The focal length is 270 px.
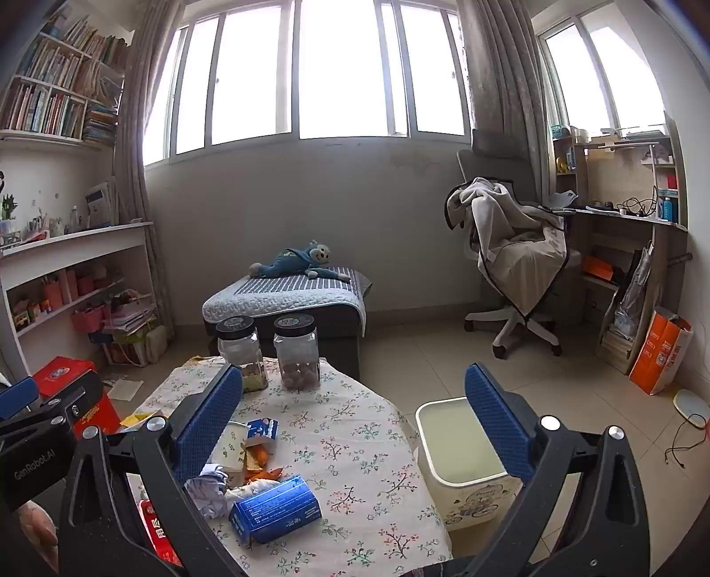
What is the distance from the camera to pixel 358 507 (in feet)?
0.995

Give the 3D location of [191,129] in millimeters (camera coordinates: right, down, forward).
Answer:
(-957, -937, 1179)

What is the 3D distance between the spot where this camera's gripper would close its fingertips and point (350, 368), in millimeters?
847

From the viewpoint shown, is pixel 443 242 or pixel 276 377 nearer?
pixel 276 377

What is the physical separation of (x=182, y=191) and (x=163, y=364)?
37.36 inches

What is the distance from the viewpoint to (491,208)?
0.987 m

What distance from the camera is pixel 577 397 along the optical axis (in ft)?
2.435

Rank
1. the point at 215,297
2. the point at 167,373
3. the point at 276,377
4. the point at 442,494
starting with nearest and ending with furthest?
the point at 442,494 < the point at 276,377 < the point at 215,297 < the point at 167,373

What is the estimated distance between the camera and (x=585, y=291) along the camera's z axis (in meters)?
1.281

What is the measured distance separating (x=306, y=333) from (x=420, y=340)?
3.026 feet

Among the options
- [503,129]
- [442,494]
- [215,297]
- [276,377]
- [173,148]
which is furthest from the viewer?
[503,129]

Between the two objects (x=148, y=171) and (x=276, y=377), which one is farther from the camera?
(x=148, y=171)

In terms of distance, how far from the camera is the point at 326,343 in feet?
2.963

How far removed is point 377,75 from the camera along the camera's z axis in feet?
4.084

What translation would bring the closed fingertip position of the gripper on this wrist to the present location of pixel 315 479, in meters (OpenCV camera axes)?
(-0.065, 0.264, 0.229)

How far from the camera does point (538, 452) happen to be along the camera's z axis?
0.195 feet

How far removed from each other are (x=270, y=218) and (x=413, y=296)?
908mm

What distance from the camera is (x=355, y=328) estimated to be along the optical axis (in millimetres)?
888

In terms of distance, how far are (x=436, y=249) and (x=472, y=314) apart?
41.9 centimetres

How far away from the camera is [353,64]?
120.6cm

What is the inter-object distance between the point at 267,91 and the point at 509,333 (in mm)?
1831

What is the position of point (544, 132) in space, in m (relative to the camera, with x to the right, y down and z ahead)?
(1.112, -0.932, 1.123)

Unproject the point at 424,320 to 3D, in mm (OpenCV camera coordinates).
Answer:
(413, 177, 1590)

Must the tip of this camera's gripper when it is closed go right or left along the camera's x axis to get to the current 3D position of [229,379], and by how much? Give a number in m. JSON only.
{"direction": "left", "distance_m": 0.054}

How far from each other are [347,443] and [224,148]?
147.5 centimetres

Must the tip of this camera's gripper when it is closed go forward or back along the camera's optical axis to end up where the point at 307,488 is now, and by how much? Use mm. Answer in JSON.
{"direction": "forward", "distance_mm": 173}
